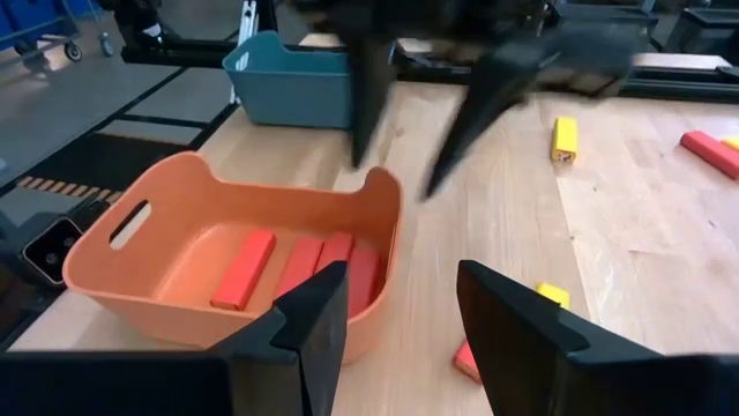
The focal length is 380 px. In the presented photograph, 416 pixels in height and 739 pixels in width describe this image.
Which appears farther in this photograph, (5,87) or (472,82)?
(5,87)

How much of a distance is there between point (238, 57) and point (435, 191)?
39.3 centimetres

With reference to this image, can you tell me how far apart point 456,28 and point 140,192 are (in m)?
0.27

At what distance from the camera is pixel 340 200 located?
1.021 feet

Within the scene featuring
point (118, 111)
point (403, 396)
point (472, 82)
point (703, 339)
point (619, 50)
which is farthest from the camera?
point (118, 111)

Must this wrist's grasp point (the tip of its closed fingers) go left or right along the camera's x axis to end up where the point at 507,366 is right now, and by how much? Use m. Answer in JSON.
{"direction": "right", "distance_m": 0.018}

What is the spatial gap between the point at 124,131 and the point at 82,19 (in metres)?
1.74

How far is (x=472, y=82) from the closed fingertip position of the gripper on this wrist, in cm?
11.2

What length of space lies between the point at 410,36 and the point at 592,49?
0.09 m

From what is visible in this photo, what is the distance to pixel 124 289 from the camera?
0.28m

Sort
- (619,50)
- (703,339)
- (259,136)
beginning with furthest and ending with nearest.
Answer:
(259,136)
(703,339)
(619,50)

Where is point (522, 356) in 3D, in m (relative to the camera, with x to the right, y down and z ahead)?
(0.029, 0.028, 0.072)

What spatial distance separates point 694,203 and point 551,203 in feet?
0.47

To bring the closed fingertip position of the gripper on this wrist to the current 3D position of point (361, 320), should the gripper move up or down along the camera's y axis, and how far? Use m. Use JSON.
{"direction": "down", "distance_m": 0.042}

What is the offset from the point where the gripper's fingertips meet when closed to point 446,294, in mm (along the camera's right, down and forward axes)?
(49, 49, 191)

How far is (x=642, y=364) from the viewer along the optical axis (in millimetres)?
45

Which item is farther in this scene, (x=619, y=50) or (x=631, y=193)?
(x=631, y=193)

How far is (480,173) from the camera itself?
41.7 cm

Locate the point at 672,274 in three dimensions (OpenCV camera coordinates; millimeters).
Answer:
(251, 54, 309)

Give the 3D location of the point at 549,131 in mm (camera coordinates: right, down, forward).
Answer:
(228, -102, 480)

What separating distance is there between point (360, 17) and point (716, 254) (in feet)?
1.18

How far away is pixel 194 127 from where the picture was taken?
2.13m

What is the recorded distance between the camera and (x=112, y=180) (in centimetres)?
179.4

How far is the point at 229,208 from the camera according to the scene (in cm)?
33.7

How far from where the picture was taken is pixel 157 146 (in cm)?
201.6

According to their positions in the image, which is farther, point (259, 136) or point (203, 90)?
point (203, 90)

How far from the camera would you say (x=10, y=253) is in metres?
0.28
